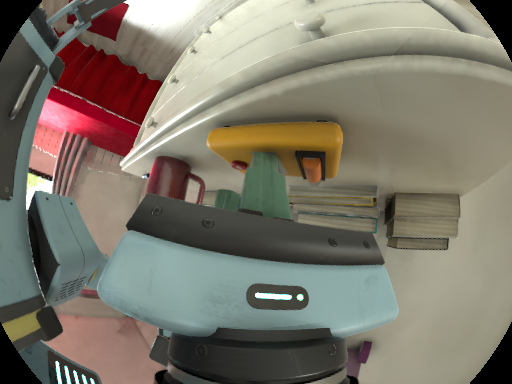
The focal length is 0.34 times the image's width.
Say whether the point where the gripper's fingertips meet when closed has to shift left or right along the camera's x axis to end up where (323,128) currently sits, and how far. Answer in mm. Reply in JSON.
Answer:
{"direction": "right", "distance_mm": 42}

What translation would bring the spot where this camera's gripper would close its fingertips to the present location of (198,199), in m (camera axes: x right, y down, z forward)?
(-0.106, 0.039, 0.138)

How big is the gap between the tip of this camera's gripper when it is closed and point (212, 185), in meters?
0.34

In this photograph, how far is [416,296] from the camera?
284 mm

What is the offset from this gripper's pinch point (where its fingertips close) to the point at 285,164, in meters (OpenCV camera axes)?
(0.022, -0.001, 0.012)

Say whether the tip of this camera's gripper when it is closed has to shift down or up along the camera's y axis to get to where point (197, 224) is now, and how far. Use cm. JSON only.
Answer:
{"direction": "down", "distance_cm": 3.7}

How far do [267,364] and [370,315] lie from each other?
4.2 centimetres

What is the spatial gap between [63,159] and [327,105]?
79.94 inches

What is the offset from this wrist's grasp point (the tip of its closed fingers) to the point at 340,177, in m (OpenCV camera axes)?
(0.120, 0.004, 0.086)

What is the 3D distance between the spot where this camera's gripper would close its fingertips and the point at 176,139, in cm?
12.7

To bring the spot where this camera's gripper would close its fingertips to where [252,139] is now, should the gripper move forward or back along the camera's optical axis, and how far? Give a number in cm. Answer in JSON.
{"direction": "back", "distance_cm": 1.8}

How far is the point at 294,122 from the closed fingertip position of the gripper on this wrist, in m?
0.04

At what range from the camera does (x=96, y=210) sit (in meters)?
1.38

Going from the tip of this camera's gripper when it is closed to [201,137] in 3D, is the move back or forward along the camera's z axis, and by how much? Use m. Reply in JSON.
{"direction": "forward", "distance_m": 0.038}

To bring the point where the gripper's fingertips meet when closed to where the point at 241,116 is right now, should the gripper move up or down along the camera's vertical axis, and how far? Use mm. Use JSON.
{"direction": "up", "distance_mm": 39}

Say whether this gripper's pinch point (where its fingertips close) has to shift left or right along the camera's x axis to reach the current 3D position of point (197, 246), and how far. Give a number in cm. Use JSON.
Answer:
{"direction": "left", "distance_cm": 2.5}

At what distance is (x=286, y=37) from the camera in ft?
0.50

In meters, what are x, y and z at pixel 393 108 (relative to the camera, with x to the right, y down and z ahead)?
(0.094, -0.057, 0.082)

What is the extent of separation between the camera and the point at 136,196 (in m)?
1.81

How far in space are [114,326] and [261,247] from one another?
2.55 metres
